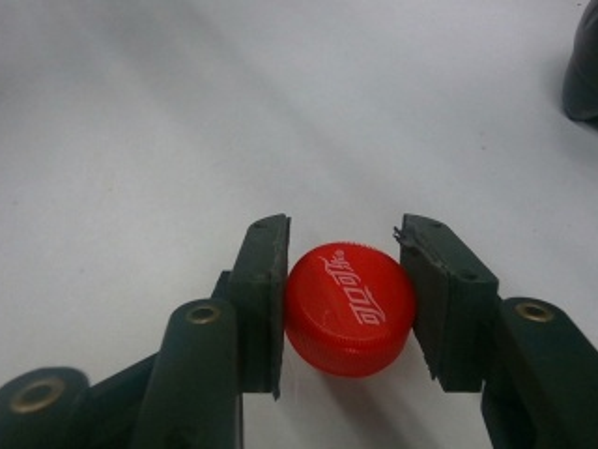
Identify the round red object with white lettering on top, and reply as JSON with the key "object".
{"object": "bottle cap"}
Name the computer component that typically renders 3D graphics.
The graphics processing unit (GPU)
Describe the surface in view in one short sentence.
The surface is plain, smooth and whitish-grey.
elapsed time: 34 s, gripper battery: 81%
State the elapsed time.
34 seconds
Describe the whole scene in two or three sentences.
A dark two-fingered gripper reaches in from the bottom of the view, with a red bottle cap between its jaws. The surface below is pale and mostly bare. Part of a dark object shows at the upper right edge.
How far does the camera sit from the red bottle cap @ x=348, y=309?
Approx. 7.3 centimeters.
